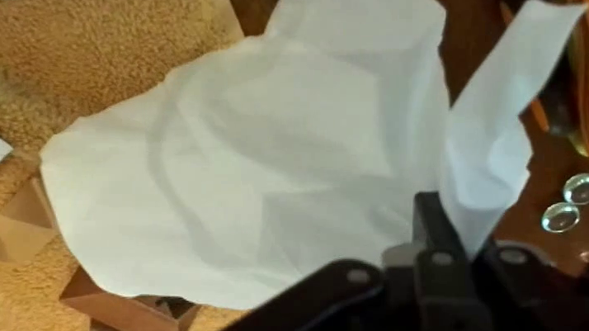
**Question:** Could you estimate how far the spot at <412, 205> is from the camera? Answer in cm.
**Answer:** 15.8 centimetres

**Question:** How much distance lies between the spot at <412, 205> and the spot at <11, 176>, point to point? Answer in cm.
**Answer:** 16.9 centimetres

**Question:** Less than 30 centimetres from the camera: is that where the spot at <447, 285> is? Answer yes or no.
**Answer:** Yes

